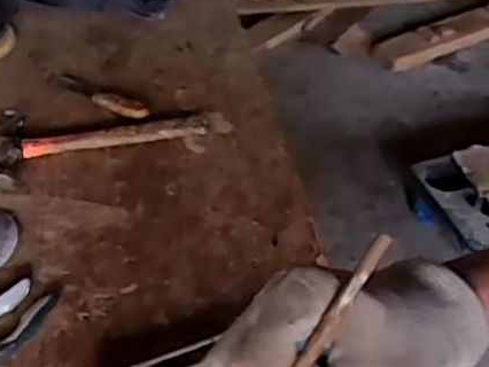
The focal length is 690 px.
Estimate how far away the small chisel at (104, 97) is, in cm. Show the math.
Endpoints: (59, 80), (150, 115)
Actual span ~ 13.9 cm
Span in the image = sqrt((150 - 59)**2 + (115 - 80)**2) = 97 px
Depth = focal length * actual span / span in the image = 690 * 13.9 / 97 = 98.9 cm
